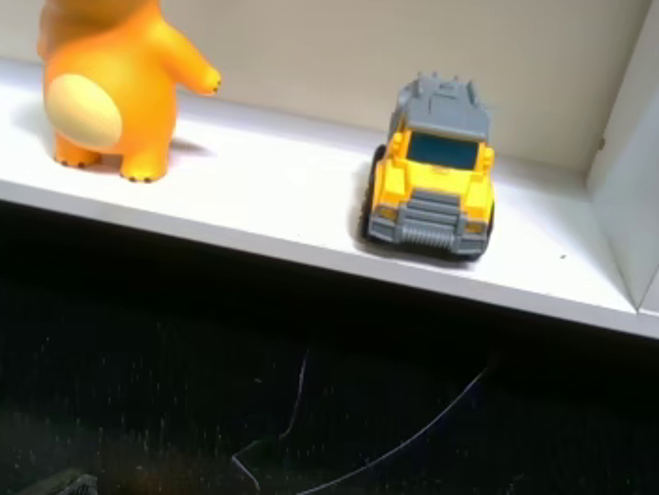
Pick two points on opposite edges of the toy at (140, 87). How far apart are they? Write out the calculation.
True size ≈ 8.3 cm
Edge pixels: (45, 87), (218, 87)
Apparent size = 218 − 45 = 173 px
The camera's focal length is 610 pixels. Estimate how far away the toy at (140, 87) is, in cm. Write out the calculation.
Depth = focal length × true size ÷ apparent size = 610 × 8.3 ÷ 173 = 29.3 cm
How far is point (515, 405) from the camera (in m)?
0.359
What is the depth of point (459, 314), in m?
0.432
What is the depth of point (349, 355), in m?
0.377
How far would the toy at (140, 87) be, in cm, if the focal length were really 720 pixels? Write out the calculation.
Depth = focal length × true size ÷ apparent size = 720 × 8.3 ÷ 173 = 34.5 cm
